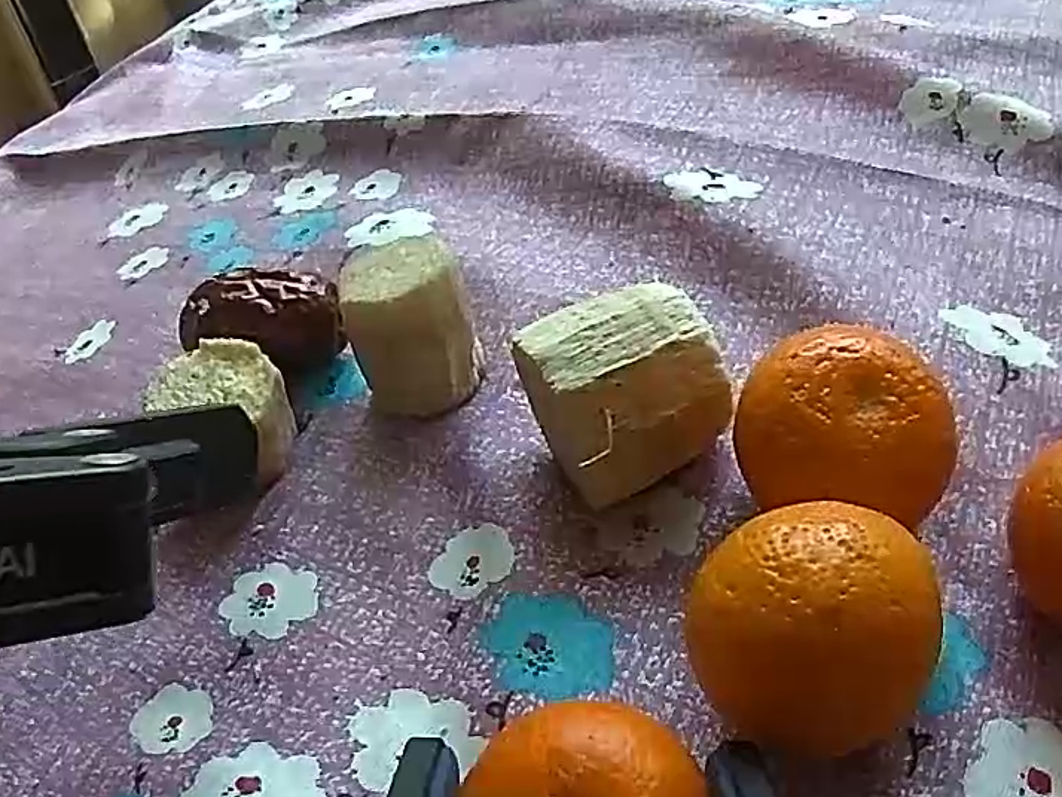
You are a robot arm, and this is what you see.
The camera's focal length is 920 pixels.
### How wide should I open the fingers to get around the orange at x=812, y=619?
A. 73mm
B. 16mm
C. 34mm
C

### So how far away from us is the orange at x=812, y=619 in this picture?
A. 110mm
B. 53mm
A

